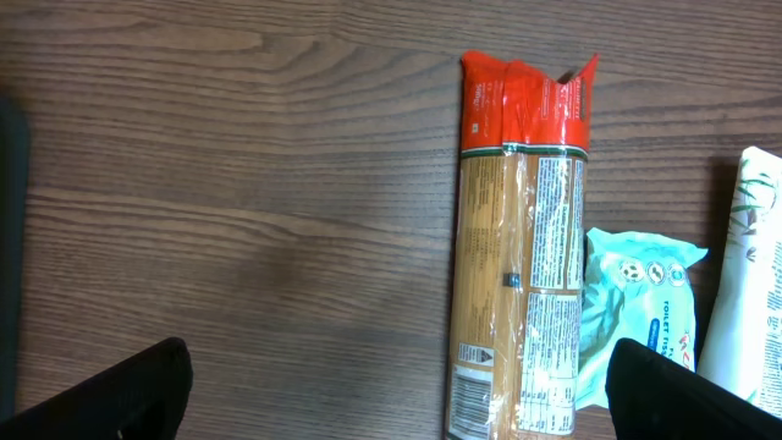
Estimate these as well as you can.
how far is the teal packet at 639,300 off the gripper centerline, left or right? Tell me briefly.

15.2 centimetres to the right or so.

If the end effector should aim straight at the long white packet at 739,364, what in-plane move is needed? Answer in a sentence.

Move the gripper 20.4 centimetres to the right and 10.4 centimetres down.

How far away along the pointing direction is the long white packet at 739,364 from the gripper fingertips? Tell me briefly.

10.0 centimetres from the fingertips.

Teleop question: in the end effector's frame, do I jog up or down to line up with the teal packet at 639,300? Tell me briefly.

It's down in the gripper's frame.

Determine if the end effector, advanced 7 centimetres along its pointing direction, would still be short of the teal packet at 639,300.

yes

